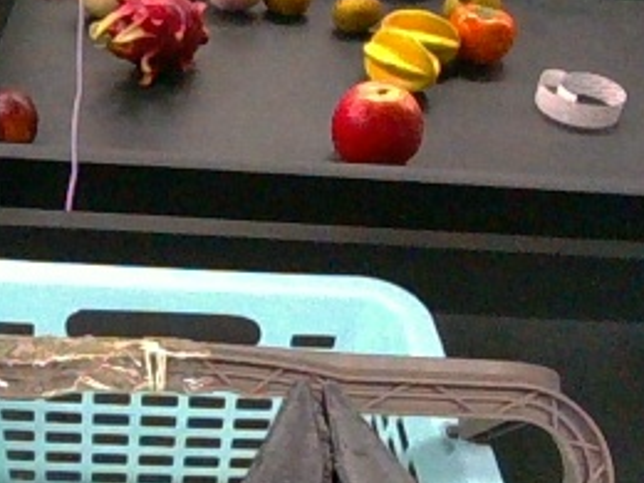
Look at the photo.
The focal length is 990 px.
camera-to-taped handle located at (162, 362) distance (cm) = 30.1
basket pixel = (162, 313)
